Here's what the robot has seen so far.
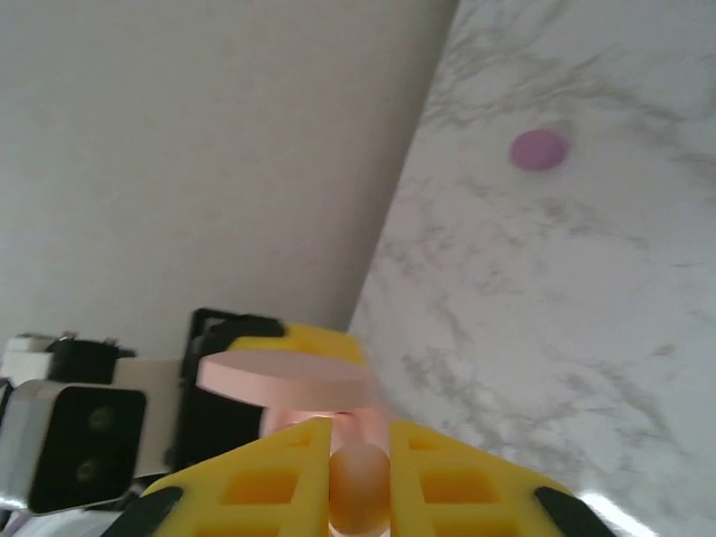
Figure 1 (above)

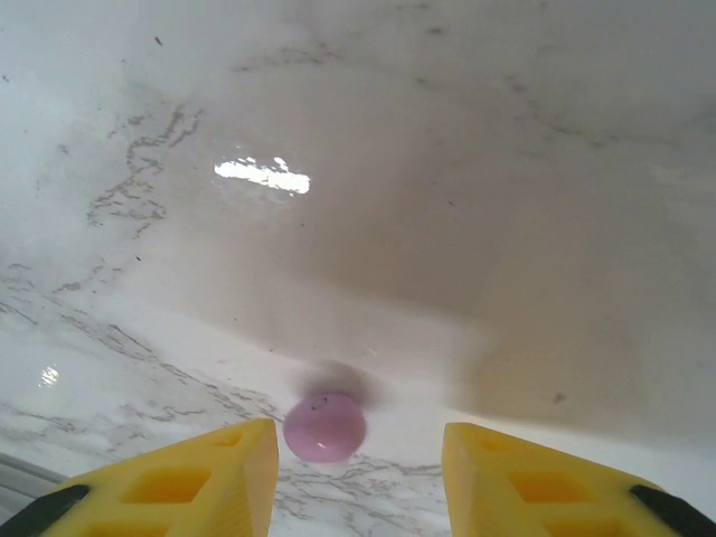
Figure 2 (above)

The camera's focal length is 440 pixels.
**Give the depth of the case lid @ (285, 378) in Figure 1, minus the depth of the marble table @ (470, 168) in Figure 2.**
1.7 in

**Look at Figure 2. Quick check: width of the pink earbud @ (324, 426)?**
0.8 in

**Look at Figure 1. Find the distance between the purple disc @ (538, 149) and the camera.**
18.6 in

